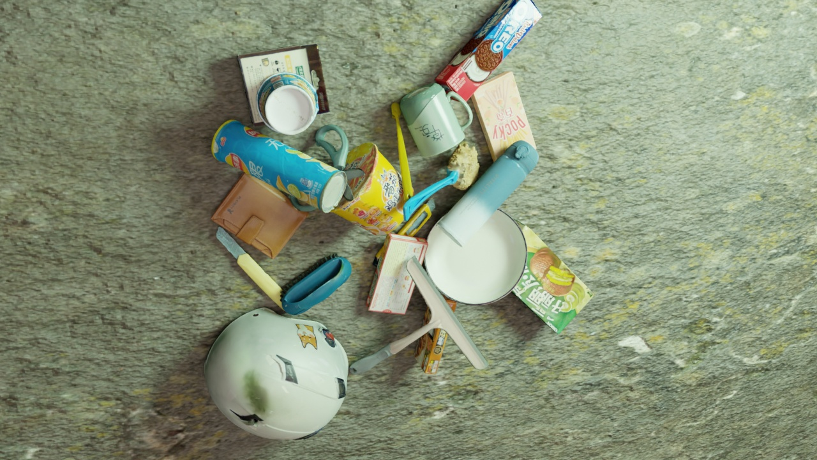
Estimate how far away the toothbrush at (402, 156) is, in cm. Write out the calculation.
Edges: (395, 102), (409, 197)
True span across the line of sight ≈ 16.5 cm
Span in the image = √((409 - 395)² + (197 - 102)²) = 96 px
Focal length ≈ 590 px
Distance = focal length × true span / span in the image = 590 × 16.5 / 96 = 101.4 cm
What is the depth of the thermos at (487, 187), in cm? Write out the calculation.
Edges: (532, 146), (448, 236)
True span across the line of sight ≈ 22.4 cm
Span in the image = √((532 - 448)² + (236 - 146)²) = 123 px
Distance = focal length × true span / span in the image = 590 × 22.4 / 123 = 107.4 cm
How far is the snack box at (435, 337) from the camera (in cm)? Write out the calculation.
Edges: (445, 296), (425, 373)
True span across the line of sight ≈ 15.5 cm
Span in the image = √((445 - 425)² + (373 - 296)²) = 80 px
Distance = focal length × true span / span in the image = 590 × 15.5 / 80 = 114.3 cm
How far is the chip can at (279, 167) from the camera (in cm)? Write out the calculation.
Edges: (213, 135), (343, 196)
True span across the line of sight ≈ 22.4 cm
Span in the image = √((343 - 213)² + (196 - 135)²) = 144 px
Distance = focal length × true span / span in the image = 590 × 22.4 / 144 = 91.8 cm
